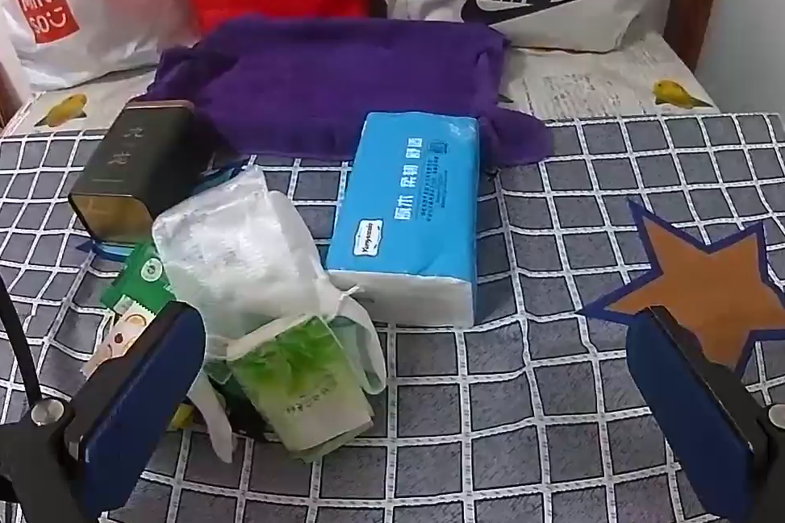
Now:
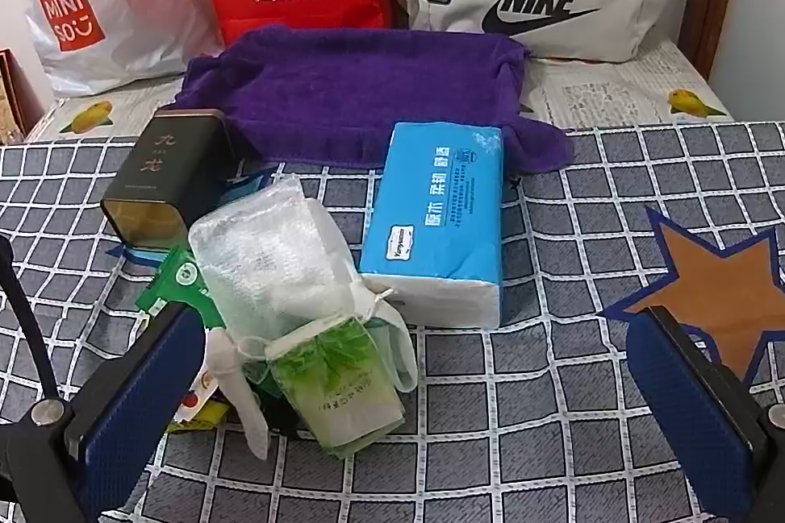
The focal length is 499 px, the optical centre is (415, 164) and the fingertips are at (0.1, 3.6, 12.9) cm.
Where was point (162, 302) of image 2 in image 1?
[127, 299]
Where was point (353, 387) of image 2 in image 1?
[319, 389]
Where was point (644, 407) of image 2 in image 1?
[632, 409]
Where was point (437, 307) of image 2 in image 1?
[408, 305]
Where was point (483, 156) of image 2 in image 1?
[457, 148]
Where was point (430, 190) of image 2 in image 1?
[401, 183]
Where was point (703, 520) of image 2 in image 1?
out of view
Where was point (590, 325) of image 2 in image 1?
[568, 324]
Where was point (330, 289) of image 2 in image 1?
[294, 287]
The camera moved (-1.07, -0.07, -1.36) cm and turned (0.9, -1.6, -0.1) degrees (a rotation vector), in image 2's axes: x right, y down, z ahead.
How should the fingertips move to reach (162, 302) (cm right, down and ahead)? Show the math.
Same point in image 1: (127, 299)
Lens distortion: too large to triangulate
Depth by eye ≈ 30.1 cm
Right of the camera ≈ -17.4 cm
Down from the camera ≈ 9.5 cm
From the fingertips = (right, down, depth) - fingertips = (-17.4, 9.5, 30.1) - (0.1, 3.6, 12.9) = (-17.5, 5.9, 17.2) cm
Between the fingers? no
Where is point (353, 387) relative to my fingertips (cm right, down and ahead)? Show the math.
Same point in image 1: (319, 389)
Lens distortion: too large to triangulate
Depth by eye ≈ 25.0 cm
Right of the camera ≈ -3.4 cm
Down from the camera ≈ 12.1 cm
From the fingertips = (right, down, depth) - fingertips = (-3.4, 12.1, 25.0) - (0.1, 3.6, 12.9) = (-3.5, 8.5, 12.1) cm
Between the fingers? no
